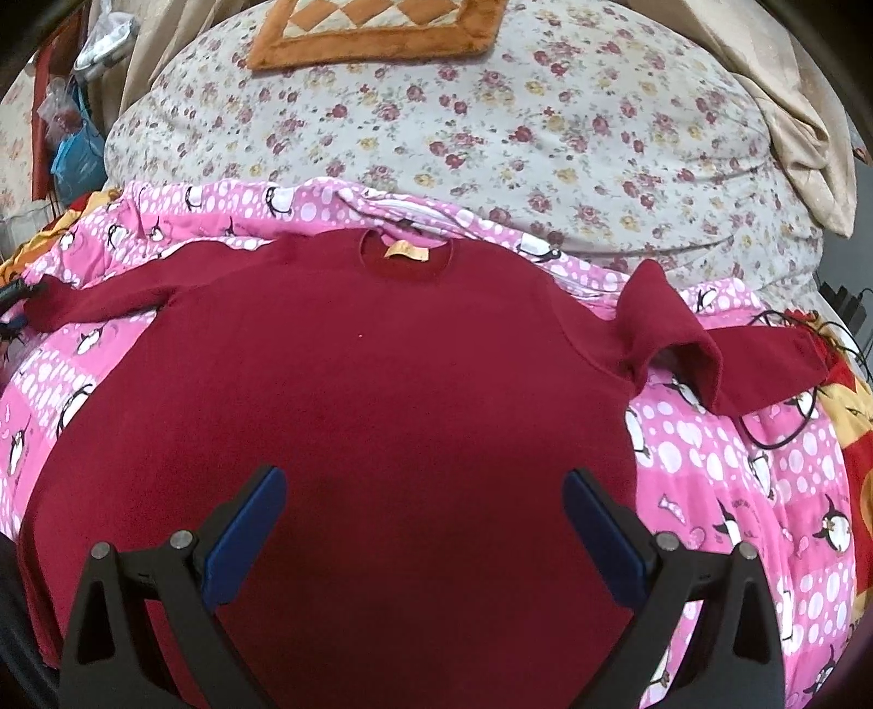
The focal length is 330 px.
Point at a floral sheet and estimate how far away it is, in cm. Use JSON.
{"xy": [598, 134], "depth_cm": 30.8}
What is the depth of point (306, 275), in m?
0.293
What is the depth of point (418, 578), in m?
0.117
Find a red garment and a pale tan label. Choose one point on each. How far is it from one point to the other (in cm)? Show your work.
Red garment: at (423, 569), depth ≈ 12.0 cm
Pale tan label: at (401, 247), depth ≈ 33.6 cm
Gap in the image plane ≈ 21.4 cm
Depth gap = 33.6 - 12.0 = 21.6 cm
Distance = sqrt(gap in the image plane^2 + depth gap^2) = sqrt(21.4^2 + 21.6^2) = 30.4 cm
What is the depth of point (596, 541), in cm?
7.9
